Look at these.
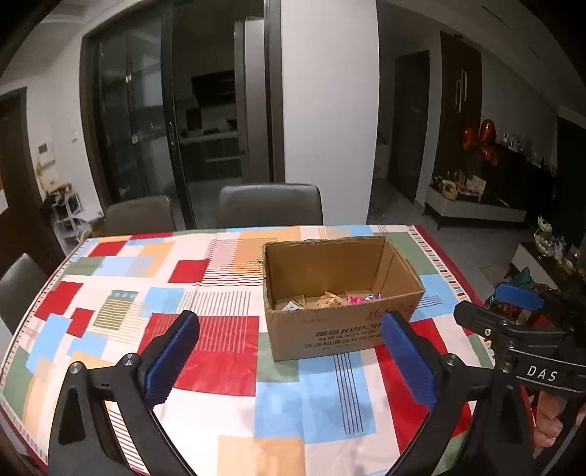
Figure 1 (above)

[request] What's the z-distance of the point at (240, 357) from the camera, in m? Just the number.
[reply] 0.37
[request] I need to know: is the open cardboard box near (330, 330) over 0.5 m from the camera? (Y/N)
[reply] N
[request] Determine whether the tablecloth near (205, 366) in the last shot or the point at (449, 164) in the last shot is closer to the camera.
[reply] tablecloth near (205, 366) in the last shot
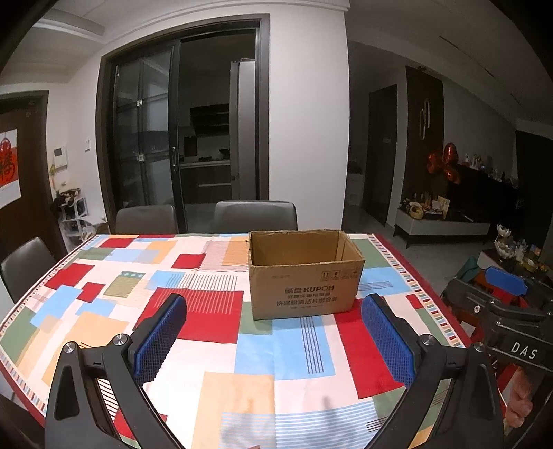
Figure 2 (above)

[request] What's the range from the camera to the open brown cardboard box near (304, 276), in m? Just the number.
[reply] 0.40
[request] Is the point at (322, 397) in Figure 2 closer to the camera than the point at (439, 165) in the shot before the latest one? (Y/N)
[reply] Y
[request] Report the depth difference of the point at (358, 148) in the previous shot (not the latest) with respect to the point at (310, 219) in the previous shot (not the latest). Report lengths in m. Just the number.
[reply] 0.52
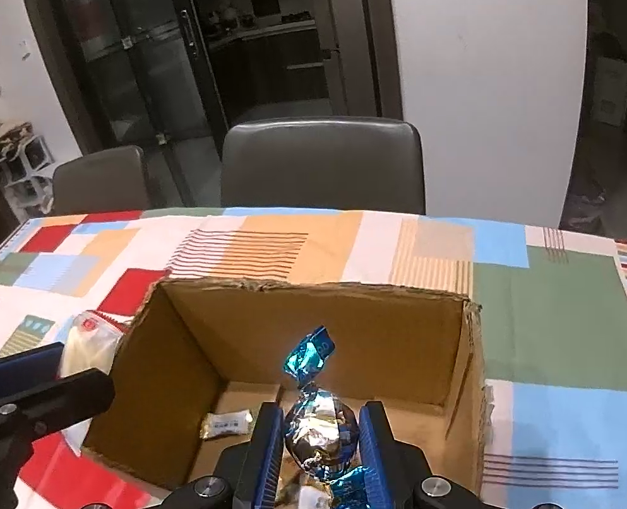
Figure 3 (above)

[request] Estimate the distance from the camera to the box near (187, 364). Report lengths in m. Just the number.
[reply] 0.32
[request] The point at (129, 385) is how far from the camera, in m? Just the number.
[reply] 0.25
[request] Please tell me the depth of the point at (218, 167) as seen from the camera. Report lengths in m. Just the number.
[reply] 1.79
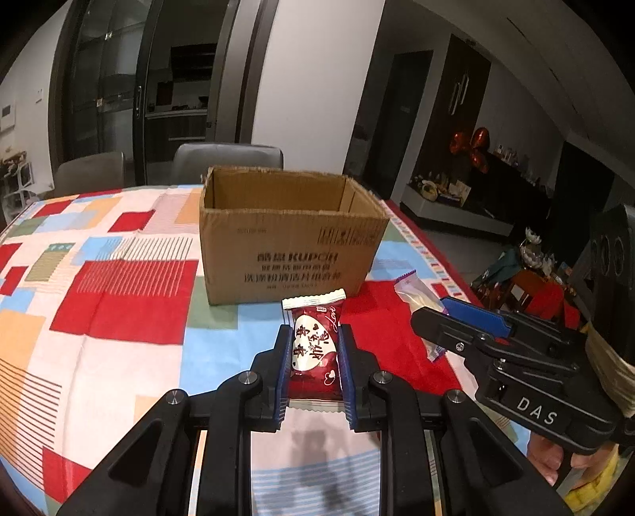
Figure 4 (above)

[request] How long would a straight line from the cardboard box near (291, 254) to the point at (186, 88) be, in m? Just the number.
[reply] 3.89
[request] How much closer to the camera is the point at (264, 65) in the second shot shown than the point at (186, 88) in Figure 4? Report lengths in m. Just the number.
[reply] 1.30
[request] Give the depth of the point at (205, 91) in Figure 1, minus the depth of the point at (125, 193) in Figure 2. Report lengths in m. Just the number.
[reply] 1.05
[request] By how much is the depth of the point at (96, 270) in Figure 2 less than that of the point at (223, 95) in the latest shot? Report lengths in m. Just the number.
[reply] 0.59
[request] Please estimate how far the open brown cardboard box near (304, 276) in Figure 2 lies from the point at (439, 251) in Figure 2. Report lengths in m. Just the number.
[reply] 2.70
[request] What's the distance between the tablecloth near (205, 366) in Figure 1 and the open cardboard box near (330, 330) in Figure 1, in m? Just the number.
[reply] 0.23
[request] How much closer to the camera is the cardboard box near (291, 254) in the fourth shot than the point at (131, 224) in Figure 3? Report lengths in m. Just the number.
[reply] 0.41
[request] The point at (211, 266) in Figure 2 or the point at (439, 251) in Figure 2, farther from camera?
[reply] point at (439, 251) in Figure 2
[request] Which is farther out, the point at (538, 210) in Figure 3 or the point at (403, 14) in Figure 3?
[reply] point at (538, 210) in Figure 3
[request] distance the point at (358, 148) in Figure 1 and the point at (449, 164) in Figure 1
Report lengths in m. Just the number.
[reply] 1.63
